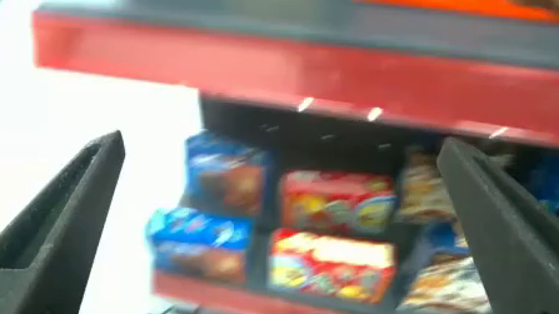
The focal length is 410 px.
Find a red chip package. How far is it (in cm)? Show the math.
Position in the image: (322, 265)
Endpoints: (268, 257), (392, 275)
Span in the image = sqrt((392 - 268)^2 + (275 - 257)^2) = 125 px
Real span ≈ 15.1 cm
Depth = focal length * real span / span in the image = 410 * 15.1 / 125 = 49.5 cm
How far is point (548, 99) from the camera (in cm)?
22.9
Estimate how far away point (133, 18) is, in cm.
28.0
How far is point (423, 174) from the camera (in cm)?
51.4
